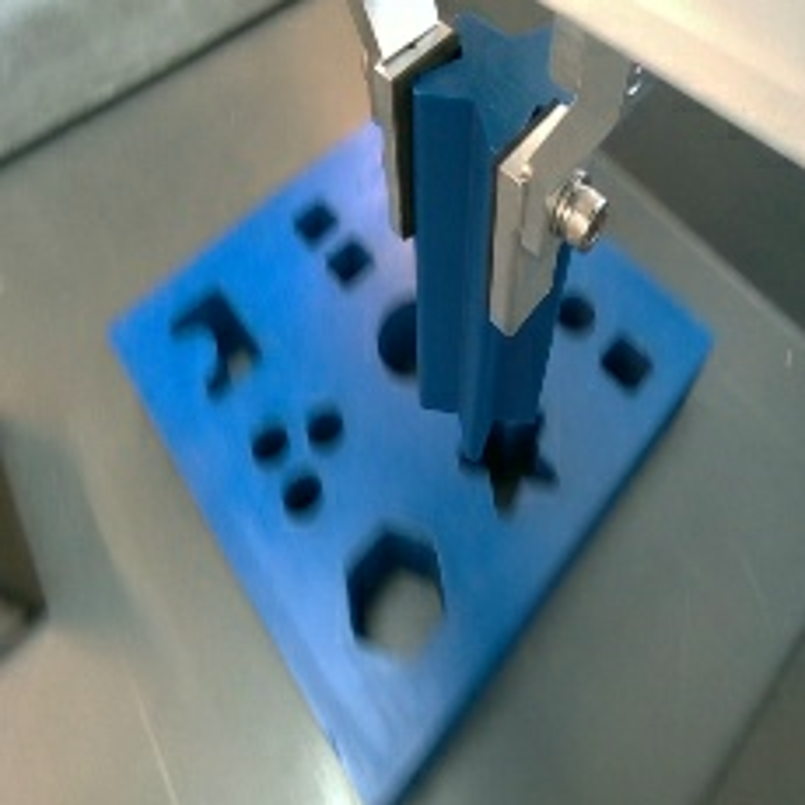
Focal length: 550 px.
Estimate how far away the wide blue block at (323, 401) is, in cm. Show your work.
Actual span ≈ 23.8 cm
Opposite edges: (163, 283), (557, 574)
Apparent span = √((557 - 163)² + (574 - 283)²) = 490 px
Depth = focal length · actual span / apparent span = 550 · 23.8 / 490 = 26.7 cm
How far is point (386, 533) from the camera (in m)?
0.245
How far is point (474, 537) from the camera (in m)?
0.239
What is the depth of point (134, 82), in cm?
46.1
